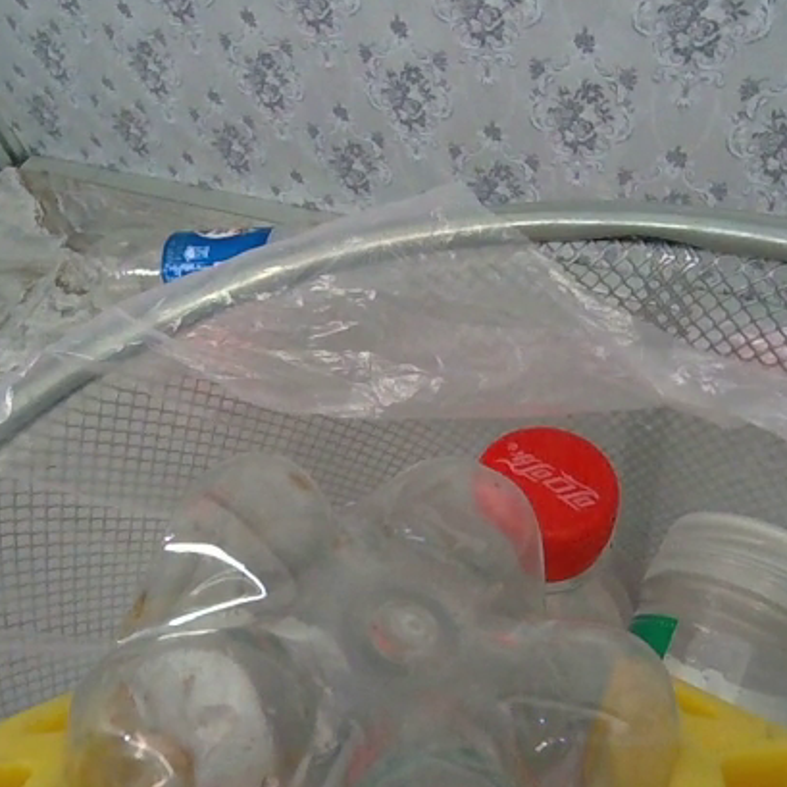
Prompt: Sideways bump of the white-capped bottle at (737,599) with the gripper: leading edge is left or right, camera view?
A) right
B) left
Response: A

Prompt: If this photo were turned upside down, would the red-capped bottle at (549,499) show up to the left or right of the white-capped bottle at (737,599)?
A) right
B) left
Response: A

